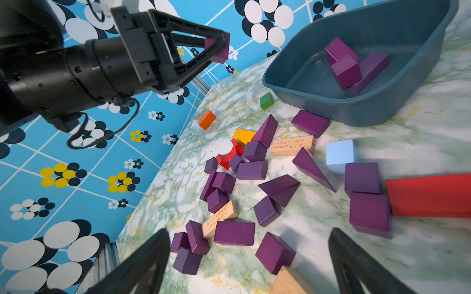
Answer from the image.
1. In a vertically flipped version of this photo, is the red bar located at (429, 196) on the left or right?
Right
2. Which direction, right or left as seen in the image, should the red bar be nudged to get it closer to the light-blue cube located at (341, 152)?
Left
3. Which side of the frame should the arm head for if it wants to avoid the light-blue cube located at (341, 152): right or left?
Left
